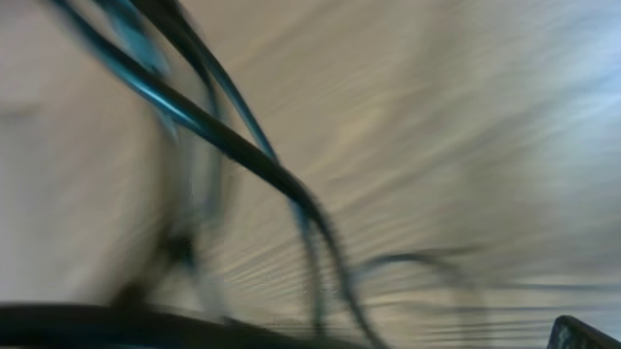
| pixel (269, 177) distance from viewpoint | 0.367 m |
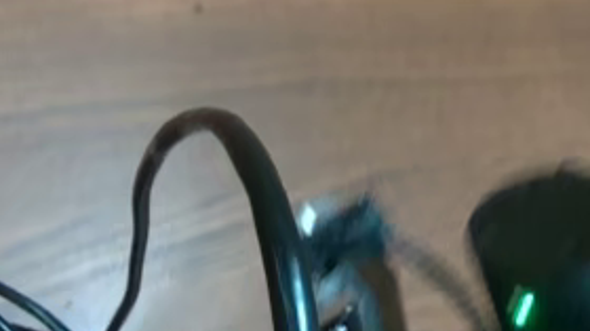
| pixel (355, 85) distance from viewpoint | 0.659 m |
